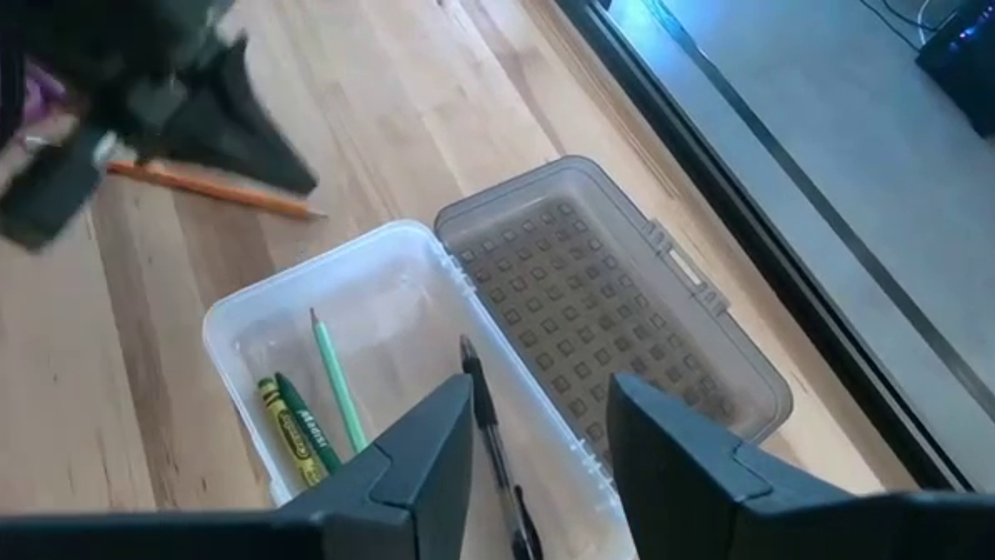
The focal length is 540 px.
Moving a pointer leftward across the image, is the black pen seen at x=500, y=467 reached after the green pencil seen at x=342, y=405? No
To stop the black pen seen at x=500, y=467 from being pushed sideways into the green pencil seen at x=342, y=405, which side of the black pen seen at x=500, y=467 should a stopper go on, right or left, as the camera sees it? Left
